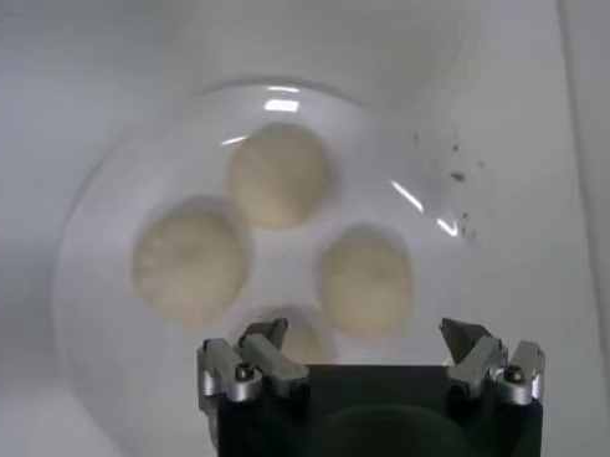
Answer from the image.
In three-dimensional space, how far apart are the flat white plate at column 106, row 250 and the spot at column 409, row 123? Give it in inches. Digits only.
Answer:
10.6
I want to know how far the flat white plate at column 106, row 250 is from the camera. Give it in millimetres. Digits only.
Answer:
309
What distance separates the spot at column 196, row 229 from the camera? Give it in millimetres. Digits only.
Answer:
323
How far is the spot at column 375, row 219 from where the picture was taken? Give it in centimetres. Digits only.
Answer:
34.4
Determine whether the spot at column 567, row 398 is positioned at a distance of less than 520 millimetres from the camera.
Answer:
yes
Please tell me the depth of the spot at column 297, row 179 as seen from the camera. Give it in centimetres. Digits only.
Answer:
33.9
